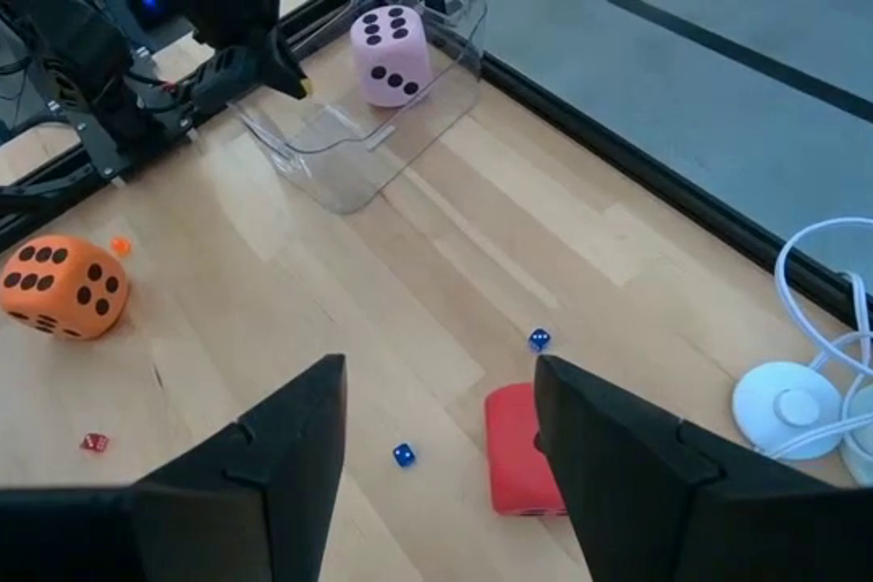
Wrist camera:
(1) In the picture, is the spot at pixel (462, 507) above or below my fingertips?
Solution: The spot at pixel (462, 507) appears below the fingertips in the picture.
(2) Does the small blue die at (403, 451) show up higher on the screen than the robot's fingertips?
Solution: No.
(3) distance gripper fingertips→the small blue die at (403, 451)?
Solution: 329 mm, roughly.
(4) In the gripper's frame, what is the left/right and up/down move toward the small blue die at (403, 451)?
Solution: Go 7 mm to the left and 213 mm down.
